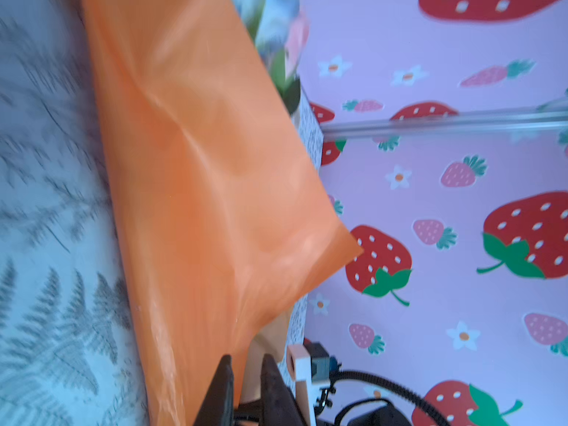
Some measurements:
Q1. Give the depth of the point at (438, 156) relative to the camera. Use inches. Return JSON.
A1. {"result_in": 28}

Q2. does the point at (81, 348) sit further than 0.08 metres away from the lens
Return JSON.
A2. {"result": true}

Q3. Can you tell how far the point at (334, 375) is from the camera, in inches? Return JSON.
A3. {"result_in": 12}

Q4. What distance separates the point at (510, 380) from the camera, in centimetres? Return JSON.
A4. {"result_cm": 62}

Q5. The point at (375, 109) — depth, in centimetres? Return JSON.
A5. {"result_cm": 66}

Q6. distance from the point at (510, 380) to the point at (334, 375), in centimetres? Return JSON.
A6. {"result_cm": 56}

